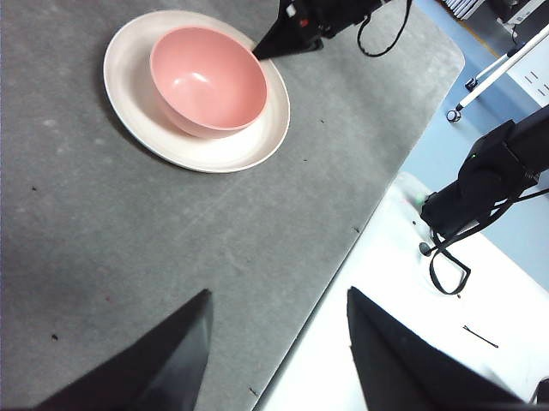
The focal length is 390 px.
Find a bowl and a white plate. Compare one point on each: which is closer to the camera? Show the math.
Bowl: at (208, 79), depth: about 45.5 cm
White plate: at (126, 74), depth: about 40.4 cm
Comparison: 40.4 < 45.5
Closer: white plate
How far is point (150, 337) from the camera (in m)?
0.09
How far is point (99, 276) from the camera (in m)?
0.32
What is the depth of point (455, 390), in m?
0.07
